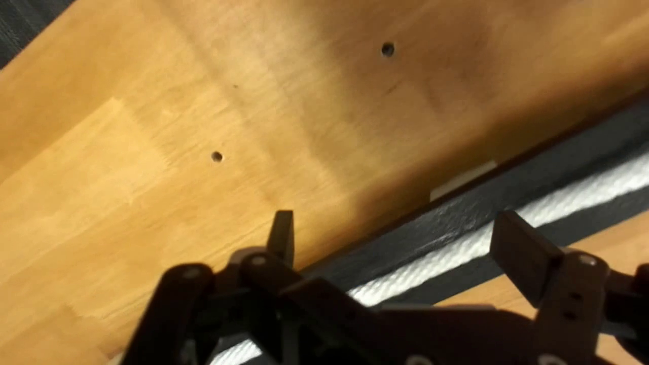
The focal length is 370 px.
need distance the point at (308, 229) to the point at (261, 56)
Give it in m. Answer: 0.151
What's the depth to the point at (308, 229)? Give it in m. Answer: 0.334
For this image, is the point at (359, 333) less than 0.14 m away from the camera? (yes/no) Answer: Yes
what depth is the point at (348, 205) at
Give it in m. Answer: 0.321
Distance of the point at (402, 114) from the lens? Give it in m. Answer: 0.288
Checking: how far is the point at (261, 56) from my camera right now? Give it in m. Answer: 0.284
Along the viewing direction, how far away is the point at (316, 198)? Give it in m. Answer: 0.322
What's the spatial distance between the point at (536, 131) and the point at (348, 205)? Give it in m. Answer: 0.157
